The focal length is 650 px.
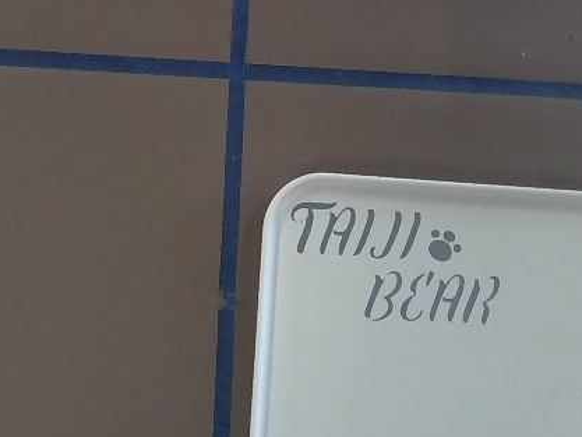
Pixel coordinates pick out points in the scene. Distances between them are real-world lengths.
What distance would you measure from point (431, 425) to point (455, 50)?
0.226 metres

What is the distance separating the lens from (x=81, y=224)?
37.2 cm

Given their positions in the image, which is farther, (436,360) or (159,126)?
(436,360)

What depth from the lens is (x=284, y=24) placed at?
38.4 centimetres

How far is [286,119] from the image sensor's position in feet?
1.268

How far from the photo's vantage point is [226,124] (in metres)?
0.382

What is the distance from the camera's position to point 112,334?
0.377m

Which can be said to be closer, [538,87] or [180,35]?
[180,35]

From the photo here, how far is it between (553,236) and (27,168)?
31.9cm

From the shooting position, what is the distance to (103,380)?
1.238 feet

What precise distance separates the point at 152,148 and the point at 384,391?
0.200 metres

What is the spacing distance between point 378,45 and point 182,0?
0.121 meters

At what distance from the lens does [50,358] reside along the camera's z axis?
373mm

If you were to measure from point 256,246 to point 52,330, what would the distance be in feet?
0.420

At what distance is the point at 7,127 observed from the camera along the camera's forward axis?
0.364 m

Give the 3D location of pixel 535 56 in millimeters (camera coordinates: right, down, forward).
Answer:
(150, -100, 407)

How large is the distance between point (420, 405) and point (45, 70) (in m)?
0.298

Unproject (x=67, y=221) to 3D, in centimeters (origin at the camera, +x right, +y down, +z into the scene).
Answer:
(-13.0, 0.2, 37.1)

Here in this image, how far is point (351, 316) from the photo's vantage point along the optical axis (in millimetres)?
395

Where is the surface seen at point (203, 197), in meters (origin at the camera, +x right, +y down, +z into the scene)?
(-0.052, -0.012, 0.381)
